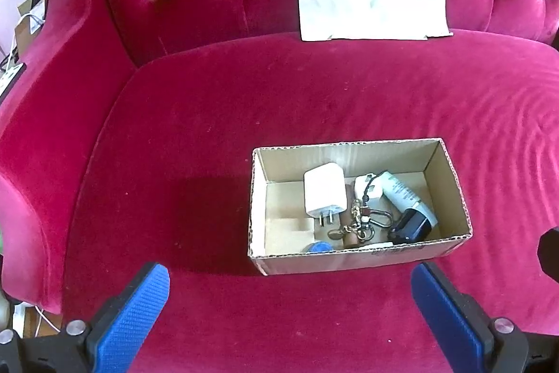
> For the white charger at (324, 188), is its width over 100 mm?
no
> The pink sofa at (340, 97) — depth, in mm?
417 mm
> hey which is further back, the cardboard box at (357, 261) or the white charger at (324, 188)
the white charger
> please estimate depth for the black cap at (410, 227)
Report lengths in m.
0.277 m
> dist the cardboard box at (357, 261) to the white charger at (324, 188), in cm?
8.6 cm
